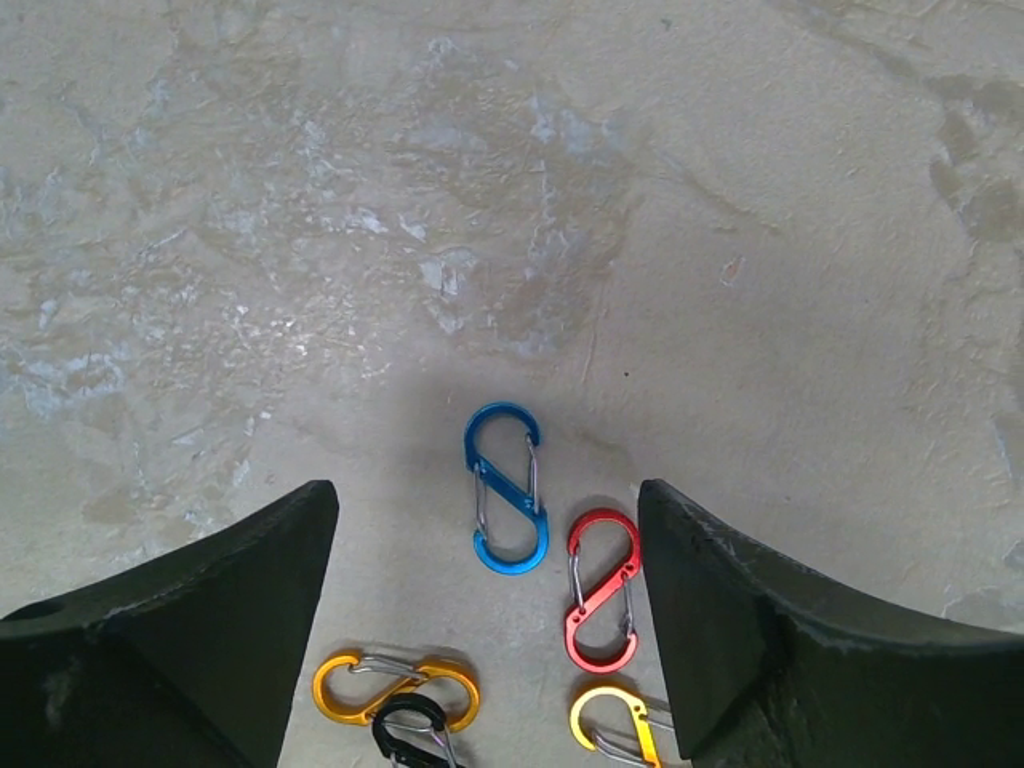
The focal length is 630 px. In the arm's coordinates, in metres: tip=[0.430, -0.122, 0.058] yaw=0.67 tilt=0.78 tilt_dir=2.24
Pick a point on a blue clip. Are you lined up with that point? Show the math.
Blue clip: pixel (488, 476)
Spot straight below the gripper: (489, 468)
Error right in the picture ≈ 0.000 m
Error up in the picture ≈ -0.002 m
Picture right, in the arm's axes = (cos(yaw), sin(yaw)) = (cos(0.67), sin(0.67)) = (0.784, 0.621)
Picture up, in the arm's axes = (-sin(yaw), cos(yaw)) = (-0.621, 0.784)
Move = error right · picture right + error up · picture up = 0.000 · (0.784, 0.621) + (-0.002) · (-0.621, 0.784) = (0.001, -0.002) m
New position = tip + move = (0.430, -0.122) + (0.001, -0.002) = (0.431, -0.124) m
Length of the move = √(0.001² + (-0.002)²) = 0.002 m
Lined up (within 0.02 m)? 0.002 < 0.02, so yes
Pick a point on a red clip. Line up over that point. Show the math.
Red clip: pixel (628, 568)
Spot straight below the gripper: (489, 468)
Error right in the picture ≈ 0.042 m
Error up in the picture ≈ -0.031 m
Picture right, in the arm's axes = (cos(yaw), sin(yaw)) = (cos(0.67), sin(0.67)) = (0.784, 0.621)
Picture up, in the arm's axes = (-sin(yaw), cos(yaw)) = (-0.621, 0.784)
Move = error right · picture right + error up · picture up = 0.042 · (0.784, 0.621) + (-0.031) · (-0.621, 0.784) = (0.052, 0.002) m
New position = tip + move = (0.430, -0.122) + (0.052, 0.002) = (0.482, -0.120) m
Length of the move = √(0.052² + 0.002²) = 0.052 m
Lined up to begin with (within 0.02 m)? 0.052 ≥ 0.02, so no
